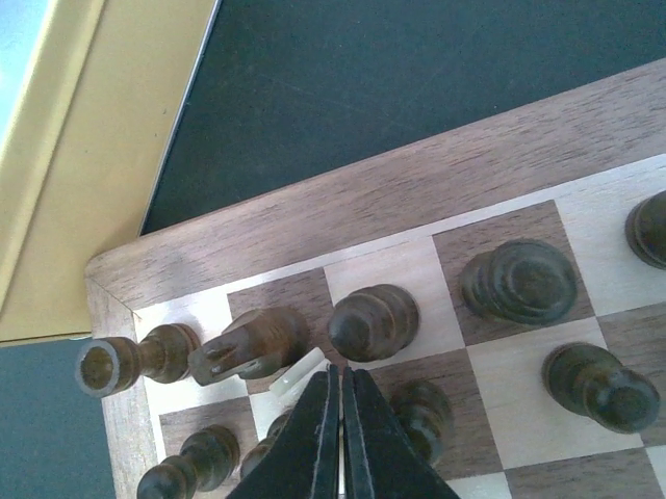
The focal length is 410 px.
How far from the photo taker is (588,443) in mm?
92

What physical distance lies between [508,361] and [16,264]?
13.7cm

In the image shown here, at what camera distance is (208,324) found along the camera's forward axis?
0.397 feet

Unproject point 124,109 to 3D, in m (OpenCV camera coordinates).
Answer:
(-0.068, -0.047, 0.135)

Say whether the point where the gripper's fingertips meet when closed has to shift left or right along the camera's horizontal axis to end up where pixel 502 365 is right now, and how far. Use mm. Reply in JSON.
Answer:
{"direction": "right", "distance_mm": 40}

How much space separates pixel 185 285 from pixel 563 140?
112mm

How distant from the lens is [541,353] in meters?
0.10

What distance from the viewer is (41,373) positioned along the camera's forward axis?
0.17m

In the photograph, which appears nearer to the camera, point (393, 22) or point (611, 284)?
point (611, 284)

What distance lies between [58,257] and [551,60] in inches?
6.58

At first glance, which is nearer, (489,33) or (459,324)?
(459,324)

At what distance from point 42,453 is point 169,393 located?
0.09 m

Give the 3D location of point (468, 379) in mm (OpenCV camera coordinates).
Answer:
(35, 32, 101)

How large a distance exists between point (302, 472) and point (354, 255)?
0.210ft

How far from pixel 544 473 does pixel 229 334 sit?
8.0 centimetres

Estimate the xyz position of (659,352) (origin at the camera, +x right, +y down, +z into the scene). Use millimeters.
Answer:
(75, 23, 91)

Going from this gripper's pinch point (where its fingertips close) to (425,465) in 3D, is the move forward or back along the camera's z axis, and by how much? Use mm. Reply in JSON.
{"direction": "back", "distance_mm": 41}

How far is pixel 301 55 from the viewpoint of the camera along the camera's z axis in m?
0.15

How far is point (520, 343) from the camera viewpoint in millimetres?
99

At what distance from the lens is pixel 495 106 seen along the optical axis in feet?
0.42

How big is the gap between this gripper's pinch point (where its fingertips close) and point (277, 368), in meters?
0.02

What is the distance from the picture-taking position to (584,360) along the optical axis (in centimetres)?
8.2

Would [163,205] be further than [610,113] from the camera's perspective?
Yes

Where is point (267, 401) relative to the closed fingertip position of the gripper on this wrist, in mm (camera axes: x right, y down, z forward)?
(-20, 9, 18)

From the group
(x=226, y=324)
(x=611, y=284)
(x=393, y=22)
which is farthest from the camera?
(x=393, y=22)

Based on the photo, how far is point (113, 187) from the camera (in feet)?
0.46

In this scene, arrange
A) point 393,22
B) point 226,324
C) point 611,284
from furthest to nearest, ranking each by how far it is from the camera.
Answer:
point 393,22, point 226,324, point 611,284
